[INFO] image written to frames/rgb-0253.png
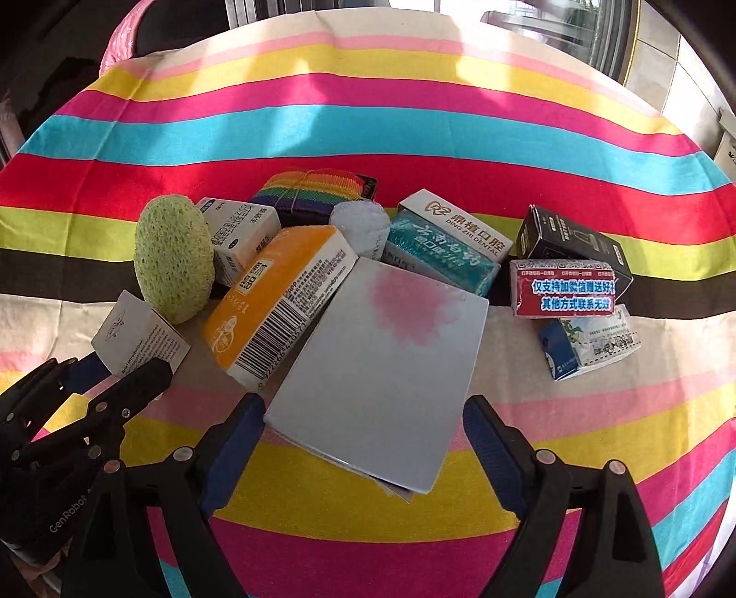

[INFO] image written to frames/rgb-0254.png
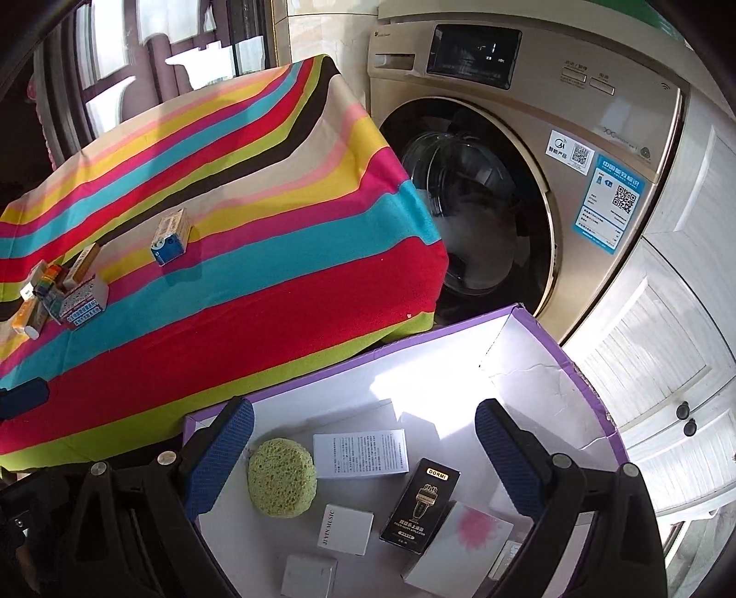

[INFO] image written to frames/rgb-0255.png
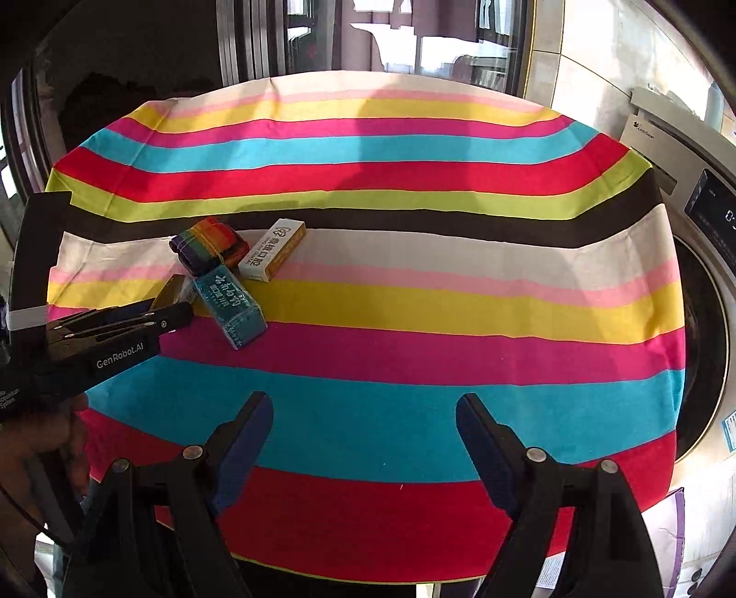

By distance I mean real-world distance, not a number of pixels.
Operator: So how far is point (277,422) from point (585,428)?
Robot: Approx. 0.212 metres
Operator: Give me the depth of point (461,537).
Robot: Approx. 0.114 metres
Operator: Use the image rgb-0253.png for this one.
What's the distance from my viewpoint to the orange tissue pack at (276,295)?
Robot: Approx. 0.102 metres
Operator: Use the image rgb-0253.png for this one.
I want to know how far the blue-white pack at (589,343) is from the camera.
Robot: Approx. 0.113 metres
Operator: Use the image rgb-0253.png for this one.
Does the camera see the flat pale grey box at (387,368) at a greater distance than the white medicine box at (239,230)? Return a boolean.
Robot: False
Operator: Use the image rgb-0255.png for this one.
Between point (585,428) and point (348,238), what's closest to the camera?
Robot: Point (585,428)
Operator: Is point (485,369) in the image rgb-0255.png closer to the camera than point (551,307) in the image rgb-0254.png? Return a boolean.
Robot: True
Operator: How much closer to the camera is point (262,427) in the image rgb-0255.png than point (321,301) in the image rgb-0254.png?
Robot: 0.091 metres
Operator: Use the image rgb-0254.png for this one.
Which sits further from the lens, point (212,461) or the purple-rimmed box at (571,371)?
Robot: The purple-rimmed box at (571,371)
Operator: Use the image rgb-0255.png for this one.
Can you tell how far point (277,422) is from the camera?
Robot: Approx. 0.157 metres
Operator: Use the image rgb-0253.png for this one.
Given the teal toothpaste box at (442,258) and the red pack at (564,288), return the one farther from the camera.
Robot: The teal toothpaste box
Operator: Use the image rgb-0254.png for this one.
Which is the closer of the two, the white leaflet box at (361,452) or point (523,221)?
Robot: The white leaflet box at (361,452)
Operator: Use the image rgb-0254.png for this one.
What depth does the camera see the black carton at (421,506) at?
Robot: Approx. 0.191 metres
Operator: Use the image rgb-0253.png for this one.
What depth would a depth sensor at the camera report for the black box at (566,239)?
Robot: Approx. 0.132 metres
